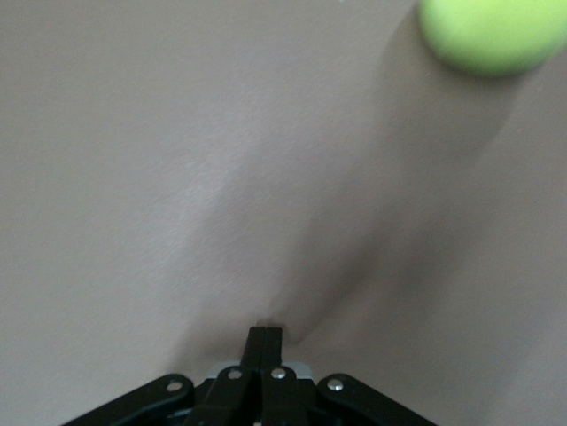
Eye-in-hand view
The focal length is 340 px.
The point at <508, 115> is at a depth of 14.9cm.
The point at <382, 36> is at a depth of 14.9cm.
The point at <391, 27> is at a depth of 14.9cm.
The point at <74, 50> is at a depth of 15.0cm.
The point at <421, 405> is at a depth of 15.0cm.
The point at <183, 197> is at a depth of 15.0cm.
